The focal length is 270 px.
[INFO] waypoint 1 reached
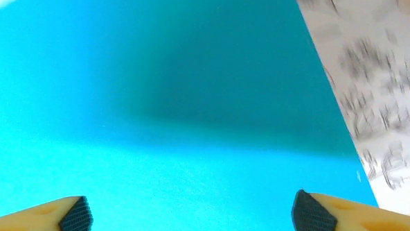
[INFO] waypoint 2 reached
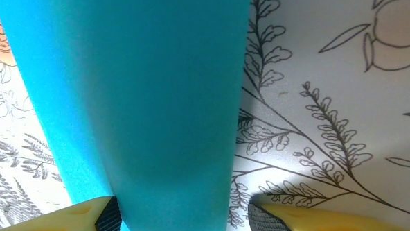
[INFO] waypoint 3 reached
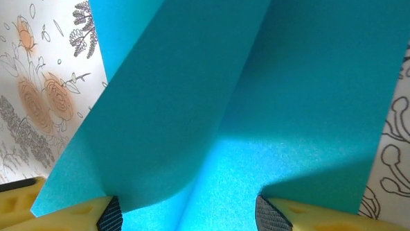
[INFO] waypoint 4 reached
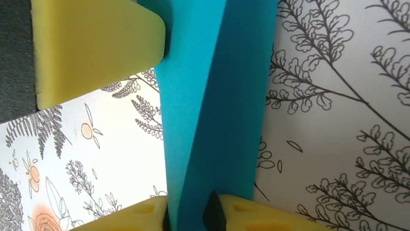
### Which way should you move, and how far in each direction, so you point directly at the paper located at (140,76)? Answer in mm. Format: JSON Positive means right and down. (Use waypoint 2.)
{"right_mm": -14, "down_mm": -49}

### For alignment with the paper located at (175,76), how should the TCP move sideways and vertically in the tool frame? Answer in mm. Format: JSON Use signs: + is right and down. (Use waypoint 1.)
{"right_mm": -8, "down_mm": -29}

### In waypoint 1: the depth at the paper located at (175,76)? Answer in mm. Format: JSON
{"estimate_mm": 129}

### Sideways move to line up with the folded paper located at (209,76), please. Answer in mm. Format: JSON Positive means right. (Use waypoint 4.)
{"right_mm": 4}

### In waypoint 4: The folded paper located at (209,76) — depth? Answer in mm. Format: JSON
{"estimate_mm": 78}

